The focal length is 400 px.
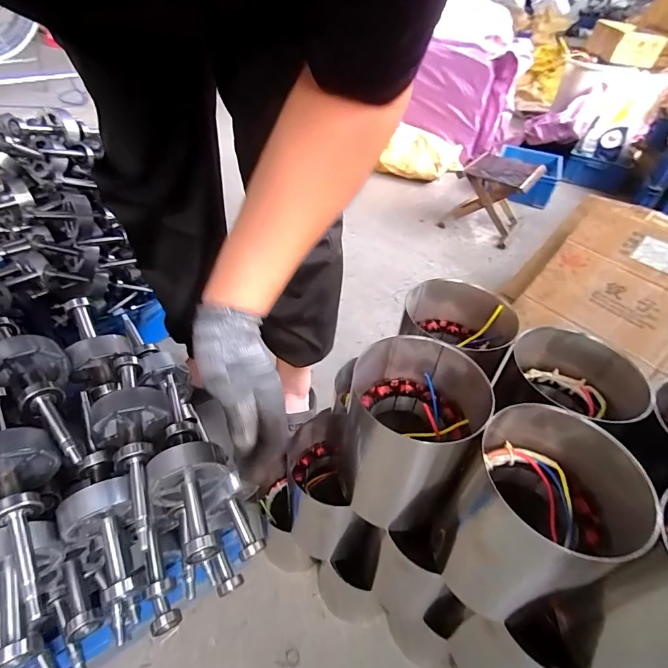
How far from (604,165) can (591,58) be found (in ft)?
2.446

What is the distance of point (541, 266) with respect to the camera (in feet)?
3.720

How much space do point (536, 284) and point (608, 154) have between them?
1.304 metres

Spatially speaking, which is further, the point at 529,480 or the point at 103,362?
the point at 103,362

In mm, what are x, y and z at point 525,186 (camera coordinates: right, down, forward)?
(665, -512, 1380)

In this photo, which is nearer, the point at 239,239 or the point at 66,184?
the point at 239,239

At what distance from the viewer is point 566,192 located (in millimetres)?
1751

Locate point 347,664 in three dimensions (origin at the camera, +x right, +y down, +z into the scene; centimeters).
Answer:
(1.9, 47.8, 57.3)

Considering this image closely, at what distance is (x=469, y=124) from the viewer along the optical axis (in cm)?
197.5

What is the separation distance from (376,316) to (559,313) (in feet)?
1.617

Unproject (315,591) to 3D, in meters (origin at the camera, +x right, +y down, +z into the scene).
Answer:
(-0.030, 0.413, 0.635)

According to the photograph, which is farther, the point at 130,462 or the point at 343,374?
the point at 343,374

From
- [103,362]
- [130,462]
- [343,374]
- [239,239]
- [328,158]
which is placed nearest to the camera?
[328,158]

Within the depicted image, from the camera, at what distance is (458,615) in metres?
0.480

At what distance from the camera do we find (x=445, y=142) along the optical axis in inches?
76.70

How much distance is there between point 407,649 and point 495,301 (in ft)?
1.721

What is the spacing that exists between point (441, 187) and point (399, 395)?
1.725 m

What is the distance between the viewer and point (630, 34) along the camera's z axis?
204.1 cm

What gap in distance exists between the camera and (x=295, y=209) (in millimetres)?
336

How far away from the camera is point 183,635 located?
1.905ft

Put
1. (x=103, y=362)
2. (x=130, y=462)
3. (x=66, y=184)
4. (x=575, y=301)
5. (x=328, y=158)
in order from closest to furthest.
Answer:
(x=328, y=158) < (x=130, y=462) < (x=103, y=362) < (x=66, y=184) < (x=575, y=301)

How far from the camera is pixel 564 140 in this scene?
207.6cm

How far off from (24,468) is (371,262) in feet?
3.800
